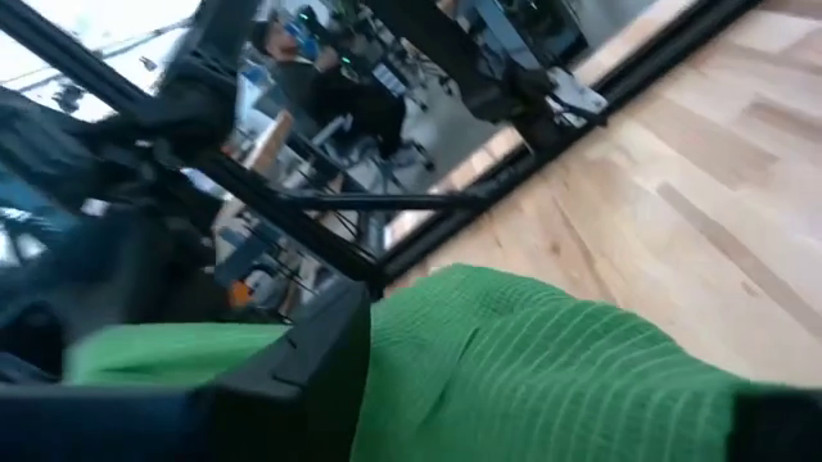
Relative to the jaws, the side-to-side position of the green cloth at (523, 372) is 1 centimetre to the right.
